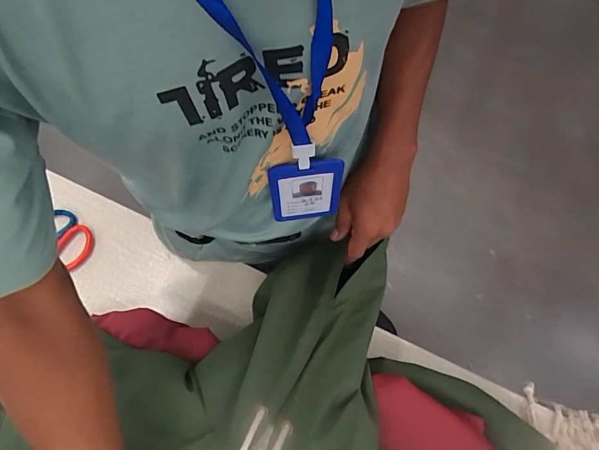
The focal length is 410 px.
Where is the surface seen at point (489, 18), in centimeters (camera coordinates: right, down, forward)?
(80.9, -88.0, 175.7)

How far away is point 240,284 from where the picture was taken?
60.1 cm

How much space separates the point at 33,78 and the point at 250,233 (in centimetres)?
28.0

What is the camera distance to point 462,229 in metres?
1.407

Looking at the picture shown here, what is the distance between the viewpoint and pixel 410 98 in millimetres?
449

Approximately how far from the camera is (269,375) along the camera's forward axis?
0.470 metres

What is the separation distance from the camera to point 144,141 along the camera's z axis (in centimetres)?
27.8

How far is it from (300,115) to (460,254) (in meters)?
1.220

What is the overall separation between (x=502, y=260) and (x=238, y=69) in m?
1.353

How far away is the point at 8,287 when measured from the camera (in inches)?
11.69

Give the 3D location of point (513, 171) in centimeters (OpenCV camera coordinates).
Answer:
(79.2, -19.6, 152.4)

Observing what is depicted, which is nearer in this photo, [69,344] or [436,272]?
[69,344]

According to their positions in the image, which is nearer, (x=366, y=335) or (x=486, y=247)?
(x=366, y=335)

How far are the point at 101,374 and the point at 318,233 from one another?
0.334 meters

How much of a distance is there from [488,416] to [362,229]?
27.6cm

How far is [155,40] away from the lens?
21.5 cm

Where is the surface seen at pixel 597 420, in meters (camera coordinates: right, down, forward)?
(0.375, 0.247, 0.520)

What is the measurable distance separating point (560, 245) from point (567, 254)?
0.114 feet

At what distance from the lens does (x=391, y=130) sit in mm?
453

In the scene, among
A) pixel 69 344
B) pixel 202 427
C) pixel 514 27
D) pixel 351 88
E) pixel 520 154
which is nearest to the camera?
pixel 351 88

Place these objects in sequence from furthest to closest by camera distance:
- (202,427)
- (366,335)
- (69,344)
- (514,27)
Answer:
(514,27) → (366,335) → (202,427) → (69,344)

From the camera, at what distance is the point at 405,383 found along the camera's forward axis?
0.478 metres

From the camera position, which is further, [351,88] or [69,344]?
[69,344]
